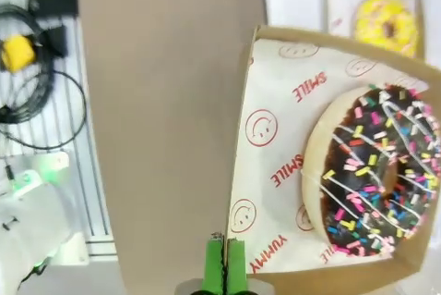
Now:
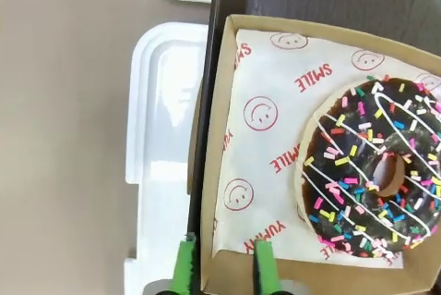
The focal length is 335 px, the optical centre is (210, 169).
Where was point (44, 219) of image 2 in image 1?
[182, 135]
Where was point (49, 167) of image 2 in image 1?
[185, 79]
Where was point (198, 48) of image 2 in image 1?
out of view
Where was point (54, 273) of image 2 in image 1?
[194, 195]
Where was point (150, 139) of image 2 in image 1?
hidden
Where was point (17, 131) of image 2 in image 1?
[146, 50]
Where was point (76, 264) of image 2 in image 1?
[218, 178]
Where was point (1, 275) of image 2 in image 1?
[128, 214]
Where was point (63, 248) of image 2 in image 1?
[204, 163]
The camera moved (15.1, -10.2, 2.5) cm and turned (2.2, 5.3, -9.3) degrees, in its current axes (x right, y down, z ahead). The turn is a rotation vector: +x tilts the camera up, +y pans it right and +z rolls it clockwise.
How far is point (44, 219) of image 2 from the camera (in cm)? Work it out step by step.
Same point in image 1: (182, 135)
Lens distortion: too large to triangulate
Estimated depth ≈ 40.6 cm
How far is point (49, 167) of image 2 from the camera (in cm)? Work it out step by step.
Same point in image 1: (185, 79)
Lens distortion: too large to triangulate
Estimated depth ≈ 39.0 cm
